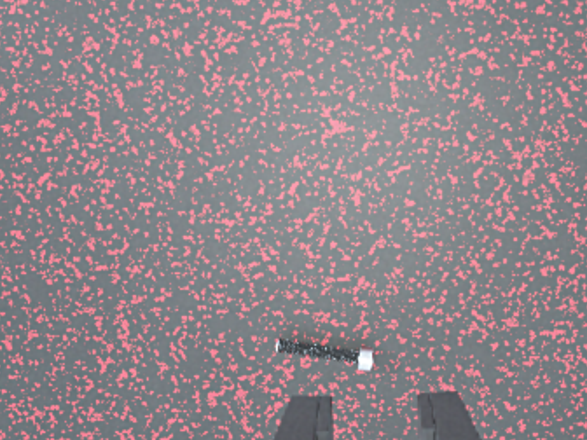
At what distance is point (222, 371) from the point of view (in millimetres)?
246

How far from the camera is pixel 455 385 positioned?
23.7cm

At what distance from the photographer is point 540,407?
0.23 metres

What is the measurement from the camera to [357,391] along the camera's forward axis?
0.793 feet

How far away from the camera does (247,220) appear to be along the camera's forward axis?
0.769ft

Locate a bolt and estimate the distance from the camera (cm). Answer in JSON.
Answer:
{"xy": [329, 353], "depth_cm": 23.4}

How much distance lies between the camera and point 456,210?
0.739 feet
